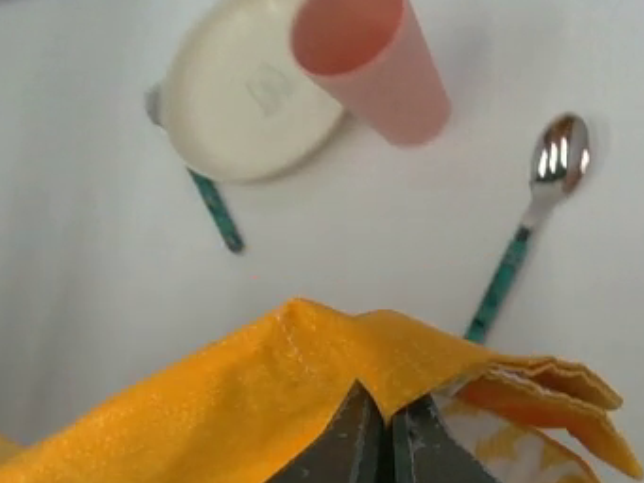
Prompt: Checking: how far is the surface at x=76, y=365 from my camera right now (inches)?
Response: 26.5 in, roughly.

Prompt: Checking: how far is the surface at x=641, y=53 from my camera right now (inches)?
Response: 20.6 in, roughly.

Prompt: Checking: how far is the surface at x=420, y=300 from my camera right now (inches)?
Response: 21.3 in, roughly.

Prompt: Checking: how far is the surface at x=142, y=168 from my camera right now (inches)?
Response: 28.1 in, roughly.

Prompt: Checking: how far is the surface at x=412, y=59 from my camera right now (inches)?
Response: 19.8 in, roughly.

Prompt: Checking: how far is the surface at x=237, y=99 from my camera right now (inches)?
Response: 27.1 in, roughly.

